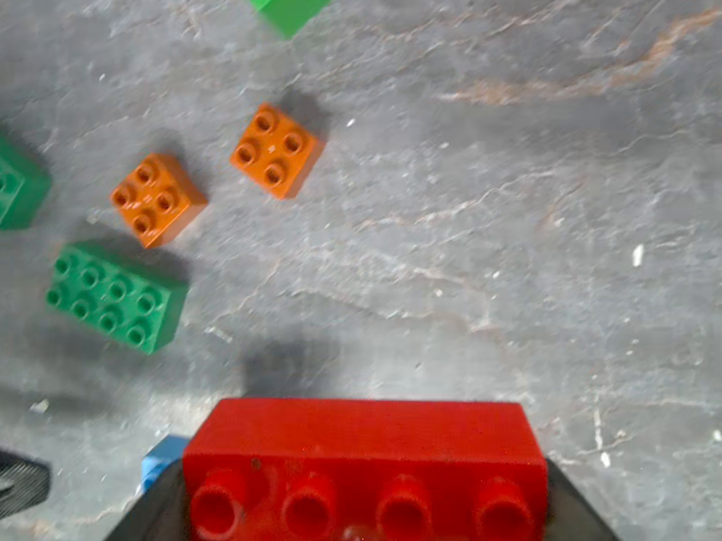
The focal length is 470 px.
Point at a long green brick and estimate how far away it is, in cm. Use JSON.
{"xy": [114, 294], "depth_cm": 23.3}
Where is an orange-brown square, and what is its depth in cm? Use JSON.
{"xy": [156, 198], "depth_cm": 22.6}
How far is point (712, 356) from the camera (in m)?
0.21
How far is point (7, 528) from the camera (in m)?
0.27
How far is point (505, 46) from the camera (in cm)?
22.0
